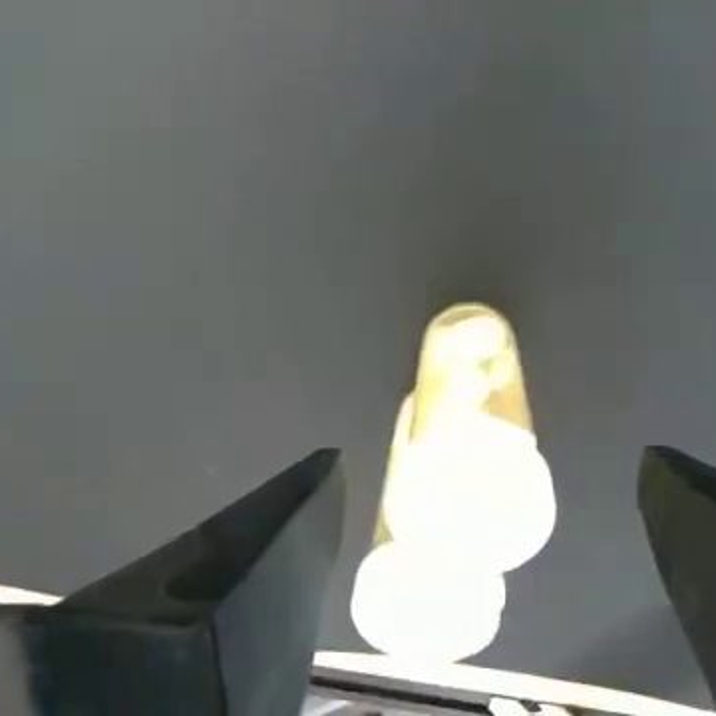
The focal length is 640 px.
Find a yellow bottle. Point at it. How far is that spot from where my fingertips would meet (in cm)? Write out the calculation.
Where the fingertips would meet: pixel (491, 470), depth ≈ 10.9 cm
Yellow bottle: pixel (462, 448), depth ≈ 10.5 cm
Forward = object depth − fingertip depth = 10.5 − 10.9 = -0.4 cm
Right of the fingertips ≈ -0.5 cm
Down from the fingertips ≈ -0.4 cm
Total distance = √(forward² + right² + down²) = √((-0.4)² + (-0.5)² + (-0.4)²) = 0.8 cm
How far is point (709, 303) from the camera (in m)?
0.145
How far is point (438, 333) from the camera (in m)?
0.146
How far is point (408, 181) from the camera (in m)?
0.137
